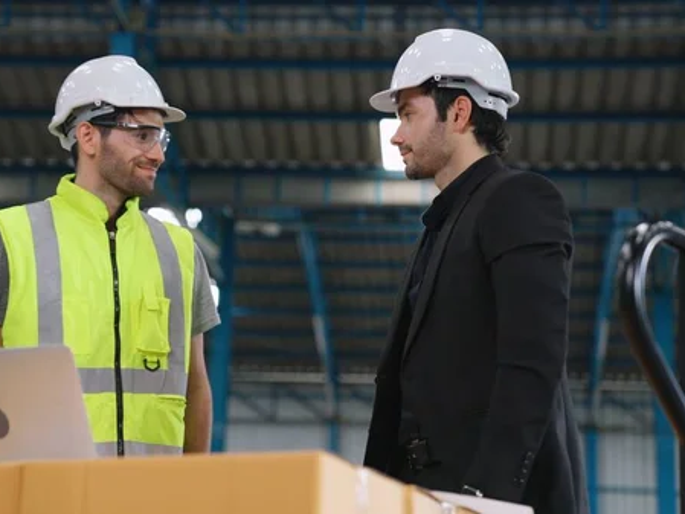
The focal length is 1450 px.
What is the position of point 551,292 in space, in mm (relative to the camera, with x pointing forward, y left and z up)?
(3876, -555, -93)

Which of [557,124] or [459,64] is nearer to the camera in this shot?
[459,64]

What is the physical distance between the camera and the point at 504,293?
3.90 m

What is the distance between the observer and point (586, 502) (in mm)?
4045

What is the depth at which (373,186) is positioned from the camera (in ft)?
71.4

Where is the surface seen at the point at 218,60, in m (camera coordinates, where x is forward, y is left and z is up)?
(19.65, 1.67, 2.67)

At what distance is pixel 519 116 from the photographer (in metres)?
20.1

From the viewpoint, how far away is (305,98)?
66.8ft

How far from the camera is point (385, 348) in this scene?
14.0 feet

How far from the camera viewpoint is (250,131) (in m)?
21.1

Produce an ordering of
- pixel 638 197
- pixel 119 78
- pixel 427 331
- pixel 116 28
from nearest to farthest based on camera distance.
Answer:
pixel 427 331 → pixel 119 78 → pixel 116 28 → pixel 638 197

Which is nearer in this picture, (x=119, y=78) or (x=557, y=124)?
(x=119, y=78)

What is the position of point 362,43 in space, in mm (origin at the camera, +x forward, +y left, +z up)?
(19278, -263, 2830)

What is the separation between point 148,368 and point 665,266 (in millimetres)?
20168

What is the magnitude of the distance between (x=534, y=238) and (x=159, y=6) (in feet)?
51.8

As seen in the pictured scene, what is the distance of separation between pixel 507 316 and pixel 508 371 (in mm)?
154

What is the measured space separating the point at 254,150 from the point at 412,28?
378 cm

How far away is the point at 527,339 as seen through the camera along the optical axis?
3.83 meters

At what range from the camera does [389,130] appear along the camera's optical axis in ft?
66.7

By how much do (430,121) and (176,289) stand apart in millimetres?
1132

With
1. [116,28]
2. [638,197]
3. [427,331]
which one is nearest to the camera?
[427,331]

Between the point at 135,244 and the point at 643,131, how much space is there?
1651 cm
